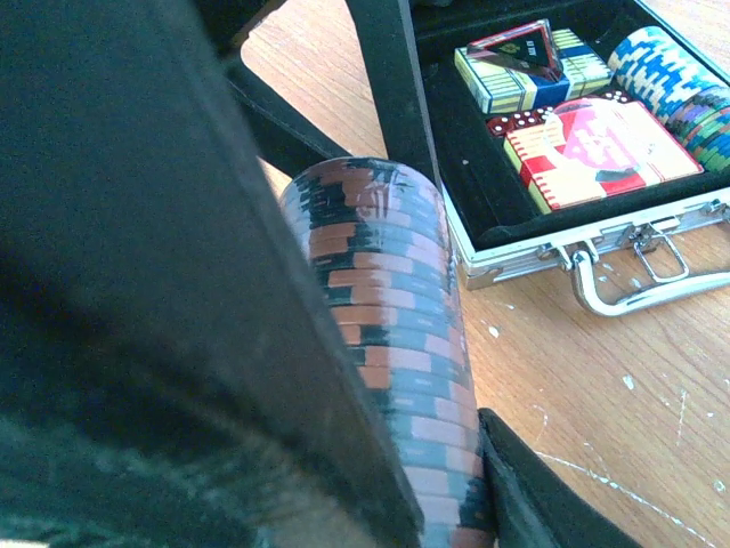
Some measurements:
Looking through the camera, the case at pixel [548, 242] is about 0.228m away.
The image puts the yellow-blue card box at pixel [559, 78] at a depth of 0.299m.
From the viewpoint of this photo, the red die at pixel [513, 125] is 0.291m away.
The red-edged triangle at pixel [513, 47] is at a depth of 0.313m.
Weighing the surface at [663, 392] against the red card box at pixel [599, 150] for camera distance, the nearer is the surface at [663, 392].
The depth at the surface at [403, 259] is 0.079m.
The surface at [613, 18] appears at a camera distance of 0.332m.
